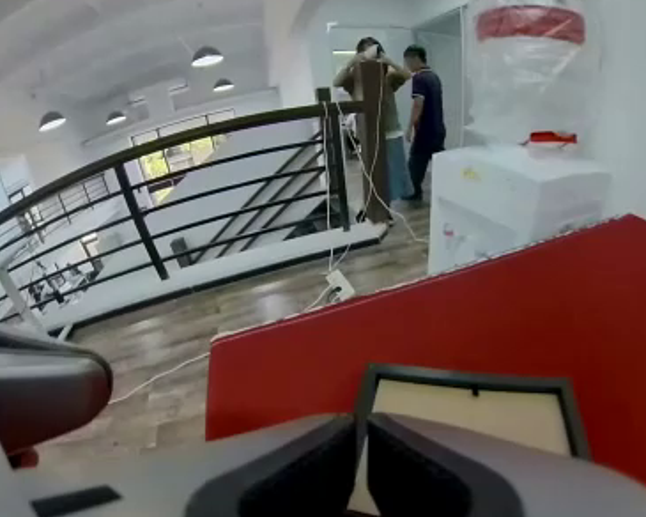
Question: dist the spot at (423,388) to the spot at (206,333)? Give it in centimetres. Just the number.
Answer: 153.3

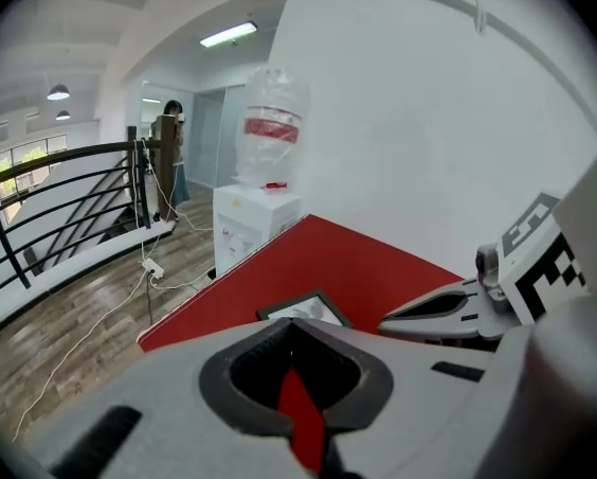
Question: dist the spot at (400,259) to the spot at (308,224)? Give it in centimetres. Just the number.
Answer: 43.6

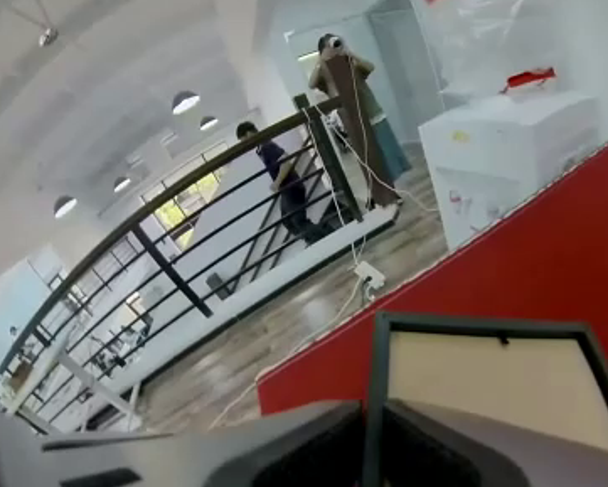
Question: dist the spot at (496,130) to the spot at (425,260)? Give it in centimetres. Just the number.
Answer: 121.9

